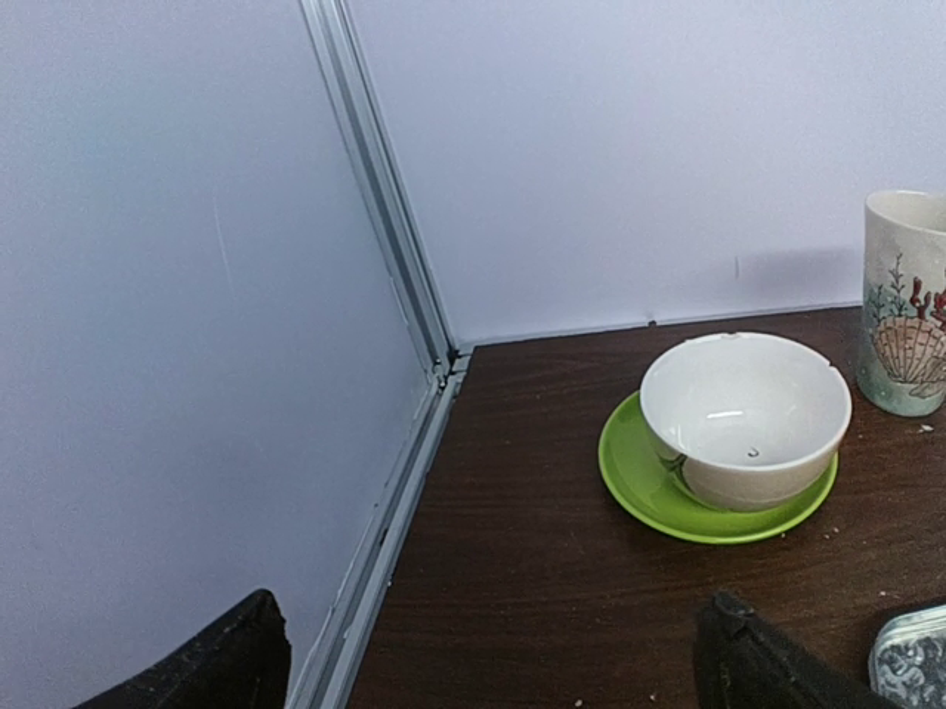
**Question:** Turning the picture 90 degrees clockwise into portrait, which half would hold the green saucer at (639, 483), the top or bottom?
**Answer:** bottom

**Question:** If you push the shell-pattern mug sideways from its left side, as seen from the camera, does it move toward the gripper or away from the gripper?
**Answer:** away from the gripper

